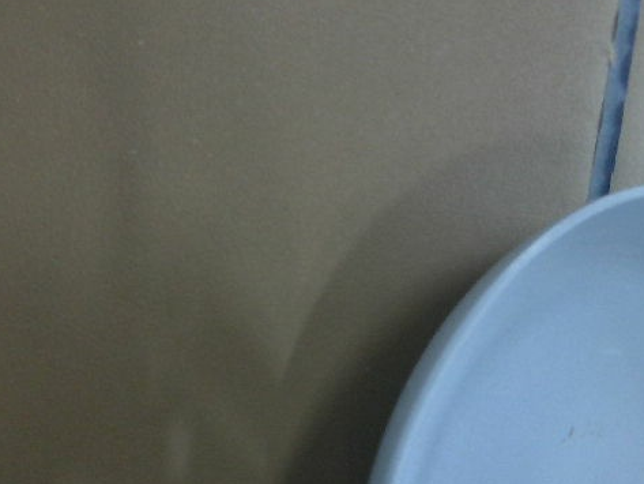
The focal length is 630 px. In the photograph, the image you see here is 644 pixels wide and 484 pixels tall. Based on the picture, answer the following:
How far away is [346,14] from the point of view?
0.521ft

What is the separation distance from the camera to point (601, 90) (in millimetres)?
200

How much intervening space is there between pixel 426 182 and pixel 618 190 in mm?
77

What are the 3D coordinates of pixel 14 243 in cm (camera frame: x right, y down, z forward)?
(-6.1, 0.0, 12.8)

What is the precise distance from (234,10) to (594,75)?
0.382 ft

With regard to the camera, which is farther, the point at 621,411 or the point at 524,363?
the point at 621,411

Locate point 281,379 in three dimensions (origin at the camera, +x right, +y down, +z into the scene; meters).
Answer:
(-0.010, 0.034, 0.155)

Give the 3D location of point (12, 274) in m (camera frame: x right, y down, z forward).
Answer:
(-0.062, 0.007, 0.128)

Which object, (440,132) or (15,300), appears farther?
(440,132)

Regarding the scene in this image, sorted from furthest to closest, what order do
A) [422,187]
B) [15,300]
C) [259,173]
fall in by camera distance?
[422,187] → [259,173] → [15,300]

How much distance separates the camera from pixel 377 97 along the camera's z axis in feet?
0.54

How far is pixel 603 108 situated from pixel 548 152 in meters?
0.03

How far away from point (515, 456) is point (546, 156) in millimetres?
90

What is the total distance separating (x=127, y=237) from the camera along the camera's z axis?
138 mm

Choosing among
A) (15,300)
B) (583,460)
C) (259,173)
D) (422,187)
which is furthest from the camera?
(583,460)

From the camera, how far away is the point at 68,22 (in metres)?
0.13

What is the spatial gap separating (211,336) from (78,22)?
2.83 inches

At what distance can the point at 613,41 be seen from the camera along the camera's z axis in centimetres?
20.2

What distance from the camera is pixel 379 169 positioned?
165 mm

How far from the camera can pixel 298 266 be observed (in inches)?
6.13

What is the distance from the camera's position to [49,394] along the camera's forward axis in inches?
5.18

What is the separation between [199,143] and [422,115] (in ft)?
0.20

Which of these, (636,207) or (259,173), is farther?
(636,207)
